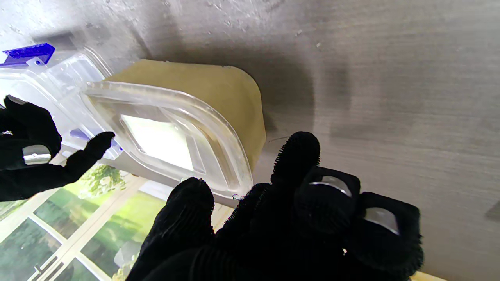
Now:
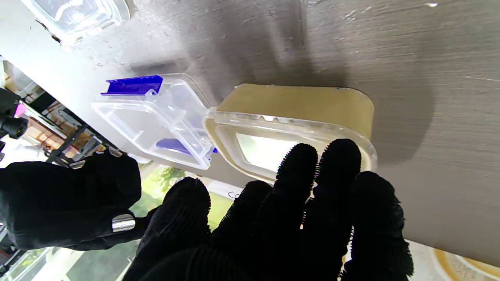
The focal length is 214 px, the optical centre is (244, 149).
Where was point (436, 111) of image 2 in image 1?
[312, 94]
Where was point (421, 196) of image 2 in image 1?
hidden
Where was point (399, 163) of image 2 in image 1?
hidden
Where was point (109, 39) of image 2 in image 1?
out of view
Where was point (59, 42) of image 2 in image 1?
out of view
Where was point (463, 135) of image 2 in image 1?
[339, 121]
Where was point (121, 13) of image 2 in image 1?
out of view
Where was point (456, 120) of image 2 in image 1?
[330, 104]
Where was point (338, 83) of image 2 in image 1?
[224, 60]
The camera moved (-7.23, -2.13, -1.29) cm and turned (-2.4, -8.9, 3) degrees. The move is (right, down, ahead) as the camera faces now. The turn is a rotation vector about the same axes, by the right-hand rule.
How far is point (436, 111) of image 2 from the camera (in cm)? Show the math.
Same point in image 1: (312, 94)
Lens distortion: small
With the camera's turn undone = (312, 94) rotated by (2.4, 8.9, -3) degrees = (348, 76)
Parallax in x = 348 - 436 = -88 px
Pixels from centre = 348 - 244 = 104 px
Depth = (focal length * move right - pixels from centre * move ahead) / parallax = (214 * (-7.23) - 104 * (-1.29)) / (-88) = (-1547.22 - (-134.16)) / (-88) = -1413.06 / (-88) = 16.1 cm
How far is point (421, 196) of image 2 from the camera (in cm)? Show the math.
Same point in image 1: hidden, so can't triangulate
Estimated depth: about 23.8 cm
